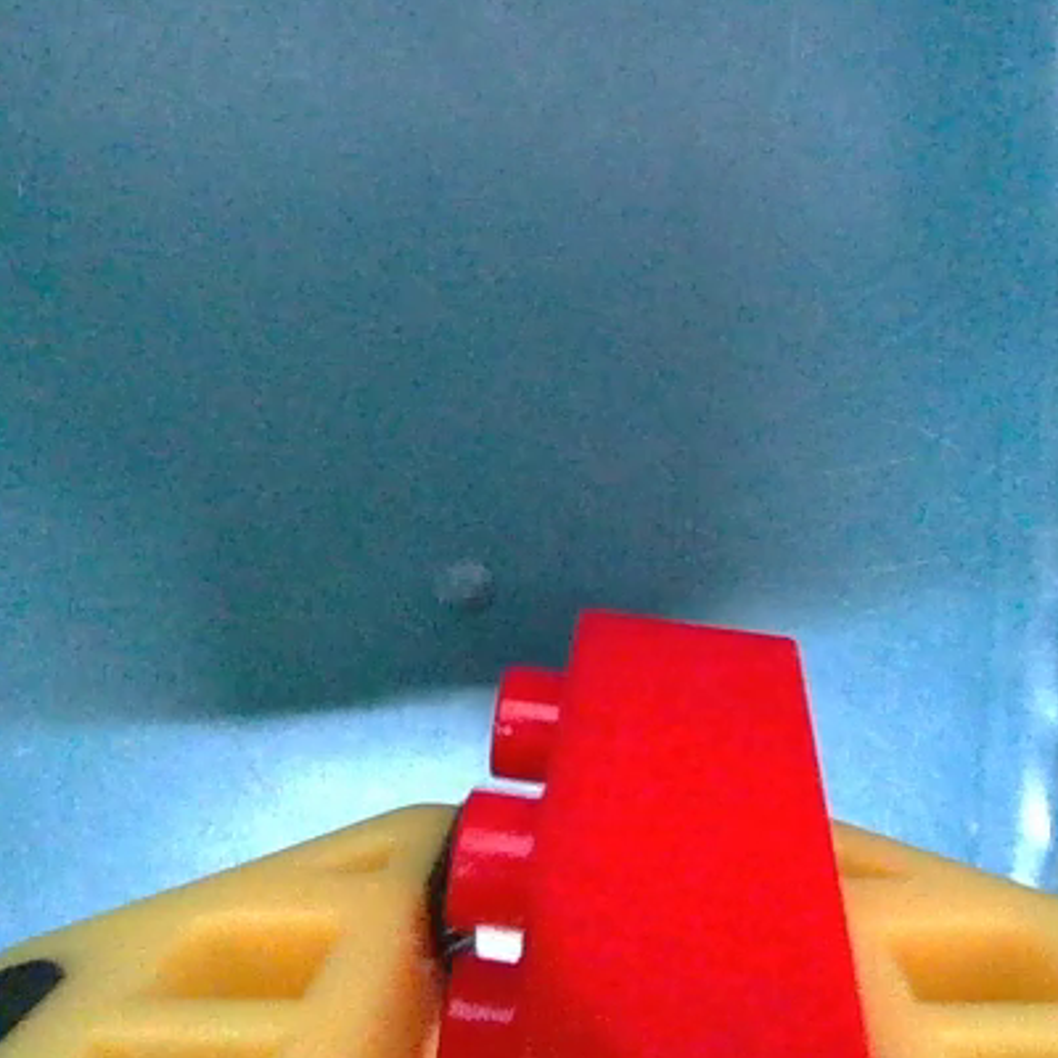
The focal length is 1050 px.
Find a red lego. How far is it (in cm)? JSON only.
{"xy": [675, 842], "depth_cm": 6.6}
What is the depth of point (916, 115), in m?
0.102
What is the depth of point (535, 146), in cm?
9.7
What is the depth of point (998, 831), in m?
0.122
